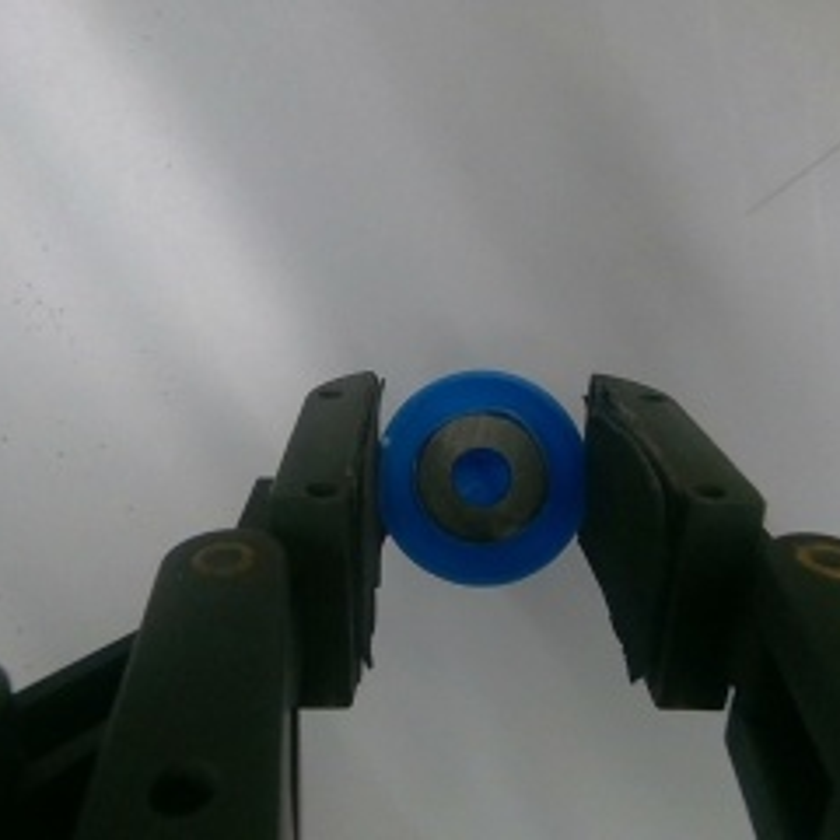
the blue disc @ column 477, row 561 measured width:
2.4 cm
